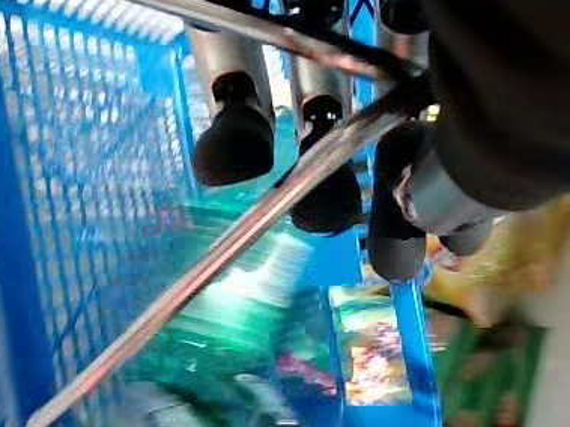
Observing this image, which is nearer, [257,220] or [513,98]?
[513,98]

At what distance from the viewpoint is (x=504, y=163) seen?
68mm

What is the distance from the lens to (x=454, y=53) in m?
0.062

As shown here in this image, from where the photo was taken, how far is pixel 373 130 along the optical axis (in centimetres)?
10.5

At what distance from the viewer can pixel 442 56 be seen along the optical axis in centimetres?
6.8

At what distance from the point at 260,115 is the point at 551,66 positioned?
0.084m

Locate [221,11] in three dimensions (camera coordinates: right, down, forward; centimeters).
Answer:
(-1.3, -4.3, 10.5)

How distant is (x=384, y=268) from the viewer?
0.468 ft

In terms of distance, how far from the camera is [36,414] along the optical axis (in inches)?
7.44

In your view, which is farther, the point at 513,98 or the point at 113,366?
the point at 113,366

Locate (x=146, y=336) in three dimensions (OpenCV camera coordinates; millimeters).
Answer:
(-43, 39, 150)

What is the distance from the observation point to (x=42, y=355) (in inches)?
7.97

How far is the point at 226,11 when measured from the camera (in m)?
0.105

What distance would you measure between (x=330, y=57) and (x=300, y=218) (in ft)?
0.164

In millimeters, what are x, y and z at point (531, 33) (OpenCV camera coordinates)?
(28, -20, 52)

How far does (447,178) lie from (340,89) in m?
0.059

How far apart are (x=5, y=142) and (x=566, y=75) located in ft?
0.698

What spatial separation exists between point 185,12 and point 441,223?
73 mm

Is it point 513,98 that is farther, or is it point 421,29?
point 421,29

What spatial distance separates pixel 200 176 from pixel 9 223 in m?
0.112

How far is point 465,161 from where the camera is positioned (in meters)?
0.074
